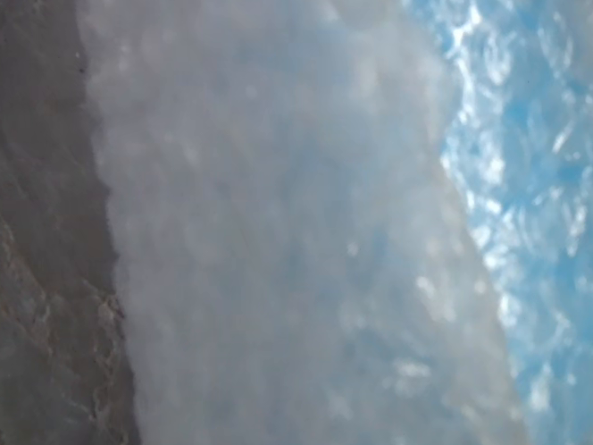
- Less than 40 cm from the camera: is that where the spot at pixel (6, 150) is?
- yes
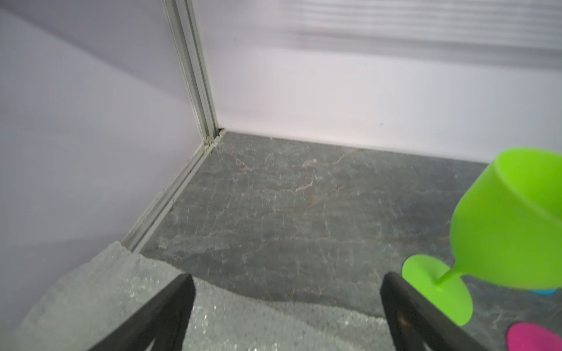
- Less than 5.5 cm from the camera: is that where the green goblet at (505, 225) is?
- no
